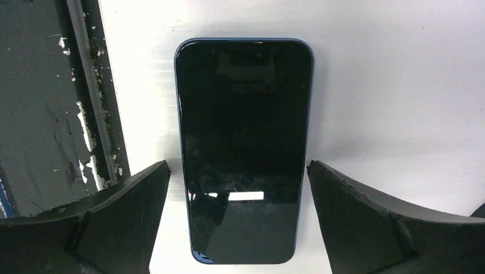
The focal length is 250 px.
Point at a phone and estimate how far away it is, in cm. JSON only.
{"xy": [243, 148], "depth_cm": 14.2}
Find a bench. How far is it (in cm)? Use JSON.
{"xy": [394, 85], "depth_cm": 14.0}
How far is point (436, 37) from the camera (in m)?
0.13
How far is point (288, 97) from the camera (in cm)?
13.2
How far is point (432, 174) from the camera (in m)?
0.16
